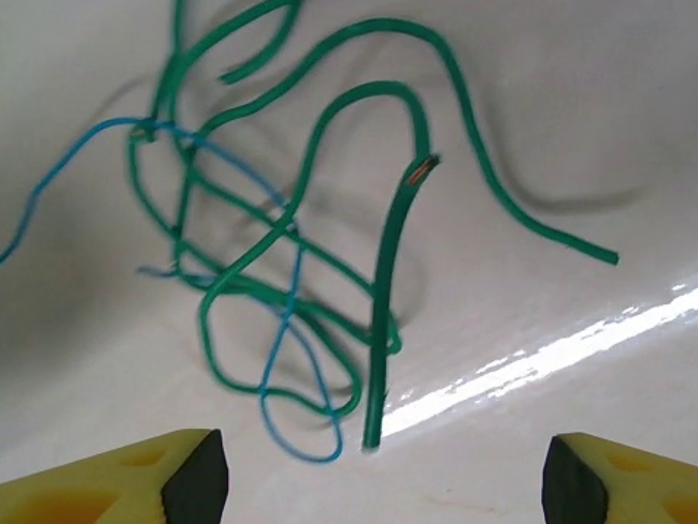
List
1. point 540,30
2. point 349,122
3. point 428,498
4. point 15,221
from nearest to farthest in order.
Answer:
point 540,30 → point 349,122 → point 428,498 → point 15,221

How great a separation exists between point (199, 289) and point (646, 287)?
12.9cm

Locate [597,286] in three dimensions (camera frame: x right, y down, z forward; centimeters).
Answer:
(6.2, 0.6, 13.9)

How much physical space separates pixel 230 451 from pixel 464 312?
10.4 cm

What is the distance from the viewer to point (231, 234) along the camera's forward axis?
17.5 centimetres

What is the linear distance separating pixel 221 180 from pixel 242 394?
72 mm

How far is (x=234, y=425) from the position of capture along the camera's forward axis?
0.660 feet

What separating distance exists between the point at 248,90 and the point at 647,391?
132mm

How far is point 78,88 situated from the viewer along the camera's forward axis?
179 mm

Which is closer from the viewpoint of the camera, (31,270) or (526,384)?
(526,384)

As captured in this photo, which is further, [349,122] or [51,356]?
[51,356]

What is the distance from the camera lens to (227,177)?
0.556 feet

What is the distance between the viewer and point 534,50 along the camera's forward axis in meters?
0.128

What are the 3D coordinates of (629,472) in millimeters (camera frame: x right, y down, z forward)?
(38, 28, 75)

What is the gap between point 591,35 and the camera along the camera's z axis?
4.82 inches

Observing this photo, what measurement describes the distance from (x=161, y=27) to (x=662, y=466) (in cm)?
15.8

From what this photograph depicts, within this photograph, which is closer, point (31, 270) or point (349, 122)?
point (349, 122)

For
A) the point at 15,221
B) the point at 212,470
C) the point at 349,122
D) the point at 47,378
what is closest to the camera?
the point at 212,470

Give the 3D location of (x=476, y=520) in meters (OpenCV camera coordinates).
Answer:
(0.039, 0.080, 0.176)

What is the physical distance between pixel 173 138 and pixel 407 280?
8.1 centimetres

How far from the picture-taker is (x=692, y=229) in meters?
0.127

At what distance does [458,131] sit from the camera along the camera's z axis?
0.459 ft

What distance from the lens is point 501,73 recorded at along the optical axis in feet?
0.433
